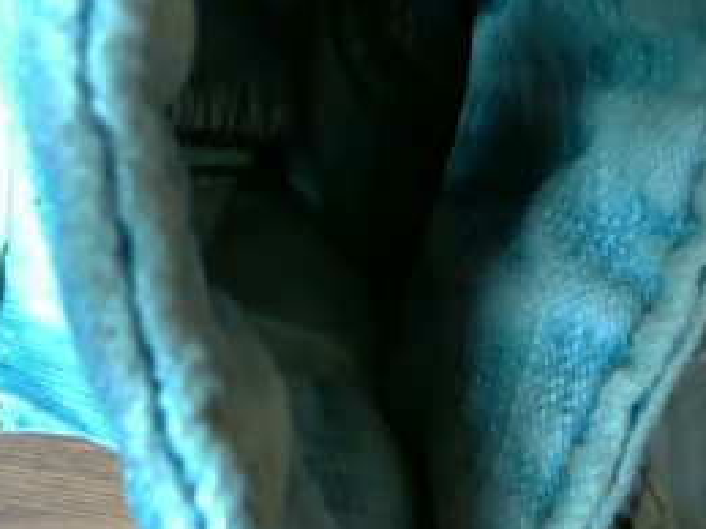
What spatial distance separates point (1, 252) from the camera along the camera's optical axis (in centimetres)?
40.9

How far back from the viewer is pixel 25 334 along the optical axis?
1.348 ft

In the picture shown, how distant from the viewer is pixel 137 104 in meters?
0.066

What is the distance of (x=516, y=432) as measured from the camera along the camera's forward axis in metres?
0.085

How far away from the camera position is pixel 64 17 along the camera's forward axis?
0.212ft

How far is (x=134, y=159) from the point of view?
0.066 m

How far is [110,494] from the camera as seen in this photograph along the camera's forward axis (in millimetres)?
427

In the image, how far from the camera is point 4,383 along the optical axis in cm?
41.8

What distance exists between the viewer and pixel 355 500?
0.084 meters

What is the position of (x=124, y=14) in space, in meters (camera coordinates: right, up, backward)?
(-0.016, 0.018, -0.065)
